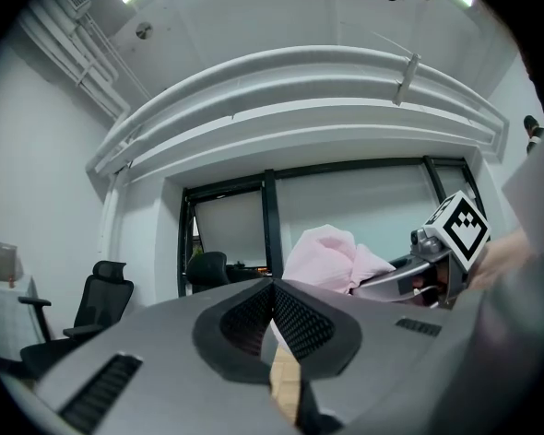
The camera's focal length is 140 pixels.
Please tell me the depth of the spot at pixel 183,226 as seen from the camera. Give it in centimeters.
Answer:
125.0 centimeters
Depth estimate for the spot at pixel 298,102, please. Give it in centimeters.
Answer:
80.9 centimeters
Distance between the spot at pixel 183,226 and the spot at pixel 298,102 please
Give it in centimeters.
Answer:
146.5 centimeters
